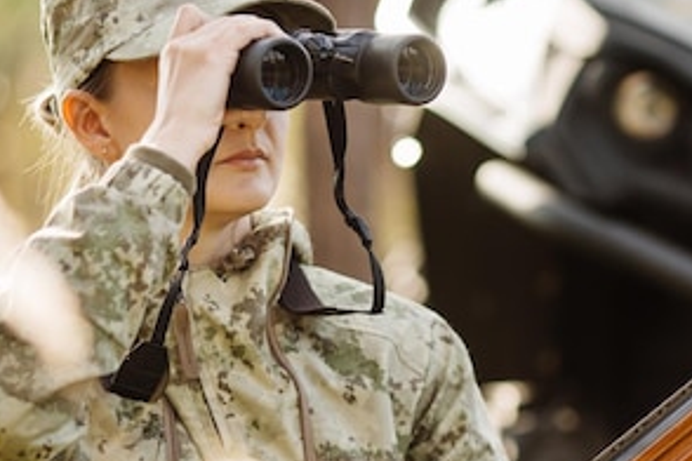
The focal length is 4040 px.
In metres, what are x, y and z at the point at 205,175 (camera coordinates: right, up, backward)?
(-0.18, 0.07, -5.33)

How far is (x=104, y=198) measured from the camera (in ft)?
16.6

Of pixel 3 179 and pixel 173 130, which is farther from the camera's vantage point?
pixel 3 179

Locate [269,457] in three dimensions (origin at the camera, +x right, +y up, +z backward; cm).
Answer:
(-11, -31, -555)

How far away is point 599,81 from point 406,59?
348 centimetres

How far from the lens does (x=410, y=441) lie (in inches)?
230

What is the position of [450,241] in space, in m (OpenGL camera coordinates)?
(0.26, -0.03, -10.02)

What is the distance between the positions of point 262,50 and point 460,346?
975mm

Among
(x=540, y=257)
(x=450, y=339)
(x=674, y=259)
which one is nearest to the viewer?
(x=450, y=339)

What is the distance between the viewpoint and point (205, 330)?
5.59 m

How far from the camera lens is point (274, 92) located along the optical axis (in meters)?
5.14

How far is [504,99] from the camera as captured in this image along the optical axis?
9.27m

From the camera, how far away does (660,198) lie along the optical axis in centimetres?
856

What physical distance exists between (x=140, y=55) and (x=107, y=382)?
0.46 m

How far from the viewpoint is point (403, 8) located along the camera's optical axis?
1023cm

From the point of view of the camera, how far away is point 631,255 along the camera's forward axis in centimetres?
847

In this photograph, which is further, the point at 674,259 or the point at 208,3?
the point at 674,259

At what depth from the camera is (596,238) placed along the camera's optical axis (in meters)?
8.57

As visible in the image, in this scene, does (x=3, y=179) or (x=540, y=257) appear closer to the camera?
(x=540, y=257)

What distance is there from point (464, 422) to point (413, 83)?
798mm

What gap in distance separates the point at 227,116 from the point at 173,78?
11.7 inches

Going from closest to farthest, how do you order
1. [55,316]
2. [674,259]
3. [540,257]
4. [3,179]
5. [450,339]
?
1. [55,316]
2. [450,339]
3. [674,259]
4. [540,257]
5. [3,179]

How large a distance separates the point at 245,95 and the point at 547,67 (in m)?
3.90
